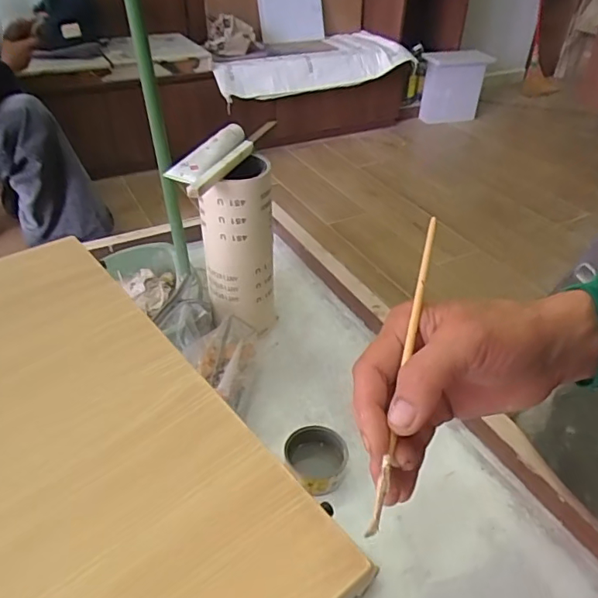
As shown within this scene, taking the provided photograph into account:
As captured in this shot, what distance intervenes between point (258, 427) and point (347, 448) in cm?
13.5

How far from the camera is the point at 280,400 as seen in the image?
79.7 centimetres

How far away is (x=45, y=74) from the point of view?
1.73 meters

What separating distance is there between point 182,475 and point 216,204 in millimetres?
505

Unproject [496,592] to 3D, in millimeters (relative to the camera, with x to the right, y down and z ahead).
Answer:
(229, 340, 593)

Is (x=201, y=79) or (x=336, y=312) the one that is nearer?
(x=336, y=312)

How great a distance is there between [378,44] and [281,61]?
53.5cm

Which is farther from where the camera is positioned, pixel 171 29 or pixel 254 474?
pixel 171 29

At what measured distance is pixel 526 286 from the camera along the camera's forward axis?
1771 millimetres

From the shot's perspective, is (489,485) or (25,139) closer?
(489,485)

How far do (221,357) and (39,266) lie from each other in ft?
1.21

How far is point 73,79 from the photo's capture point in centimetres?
178.0

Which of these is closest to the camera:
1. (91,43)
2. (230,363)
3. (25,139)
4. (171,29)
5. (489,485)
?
(489,485)

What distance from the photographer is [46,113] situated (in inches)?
54.98

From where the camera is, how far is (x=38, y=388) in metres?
0.35

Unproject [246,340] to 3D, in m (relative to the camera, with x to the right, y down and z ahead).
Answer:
(-0.084, 0.066, 0.818)

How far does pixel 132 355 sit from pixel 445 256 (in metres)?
1.58

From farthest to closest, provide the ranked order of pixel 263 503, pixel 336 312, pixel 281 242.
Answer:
pixel 281 242 > pixel 336 312 > pixel 263 503

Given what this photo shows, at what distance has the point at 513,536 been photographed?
25.43 inches

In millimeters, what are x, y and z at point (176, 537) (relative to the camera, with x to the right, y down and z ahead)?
(-64, 125, 267)

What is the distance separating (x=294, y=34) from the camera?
249.7 cm

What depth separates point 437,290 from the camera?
1.76 meters

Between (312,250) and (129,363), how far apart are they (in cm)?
73.2
